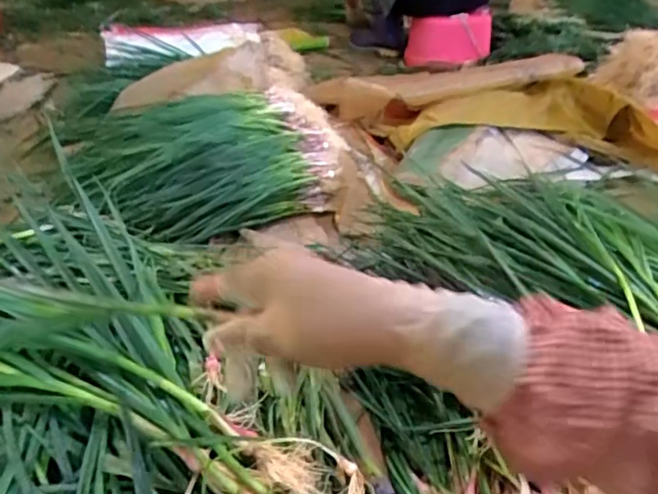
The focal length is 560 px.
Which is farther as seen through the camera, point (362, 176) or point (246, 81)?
point (246, 81)

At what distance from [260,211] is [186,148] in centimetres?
18.7

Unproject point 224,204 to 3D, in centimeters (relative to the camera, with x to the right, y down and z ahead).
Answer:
(-20.6, -8.4, 110.6)

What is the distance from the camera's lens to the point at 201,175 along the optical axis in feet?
3.558

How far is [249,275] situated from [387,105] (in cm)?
119.0

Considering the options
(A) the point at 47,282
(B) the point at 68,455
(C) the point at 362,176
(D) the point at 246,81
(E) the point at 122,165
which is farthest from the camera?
(D) the point at 246,81

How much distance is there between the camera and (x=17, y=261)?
21.29 inches

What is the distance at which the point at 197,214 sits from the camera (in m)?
1.078

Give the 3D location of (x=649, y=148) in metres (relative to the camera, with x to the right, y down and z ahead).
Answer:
(0.720, -0.222, 1.256)

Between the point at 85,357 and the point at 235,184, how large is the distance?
674mm

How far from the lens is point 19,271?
1.760 ft

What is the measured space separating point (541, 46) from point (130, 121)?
1671 millimetres

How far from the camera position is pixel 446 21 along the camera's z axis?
2012mm

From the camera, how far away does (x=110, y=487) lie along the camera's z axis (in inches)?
17.96

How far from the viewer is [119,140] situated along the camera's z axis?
110.4 cm

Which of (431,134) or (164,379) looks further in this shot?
(431,134)

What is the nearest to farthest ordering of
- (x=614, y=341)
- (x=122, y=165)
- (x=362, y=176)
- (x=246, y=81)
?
(x=614, y=341) < (x=122, y=165) < (x=362, y=176) < (x=246, y=81)

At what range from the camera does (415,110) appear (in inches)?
59.21

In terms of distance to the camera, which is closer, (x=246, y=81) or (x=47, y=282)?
(x=47, y=282)

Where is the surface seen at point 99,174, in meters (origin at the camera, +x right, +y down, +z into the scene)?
(-0.452, -0.142, 1.102)

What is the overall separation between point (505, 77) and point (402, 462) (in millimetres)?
1165

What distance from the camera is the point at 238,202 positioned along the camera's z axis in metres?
1.119

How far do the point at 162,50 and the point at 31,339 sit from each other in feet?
3.534
